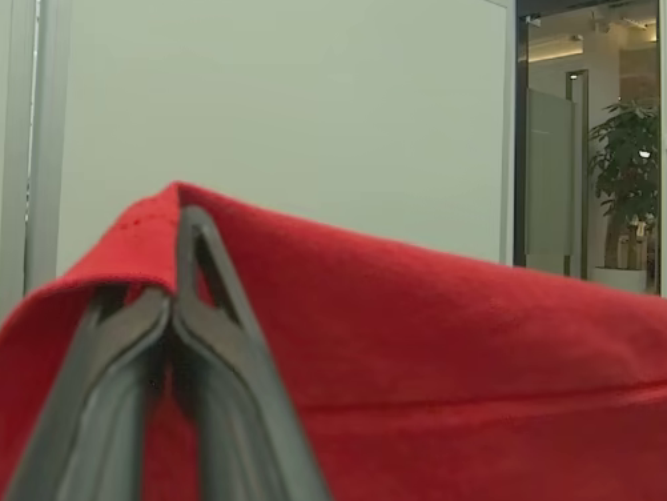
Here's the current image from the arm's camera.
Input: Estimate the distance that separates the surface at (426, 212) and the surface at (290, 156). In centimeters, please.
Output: 32 cm
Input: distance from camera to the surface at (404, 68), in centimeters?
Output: 111 cm
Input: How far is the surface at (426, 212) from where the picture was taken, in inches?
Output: 46 in
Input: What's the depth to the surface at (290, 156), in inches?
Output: 37 in
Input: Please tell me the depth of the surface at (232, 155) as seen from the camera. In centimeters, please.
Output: 86 cm
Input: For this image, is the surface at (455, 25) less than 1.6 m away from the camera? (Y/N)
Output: Y
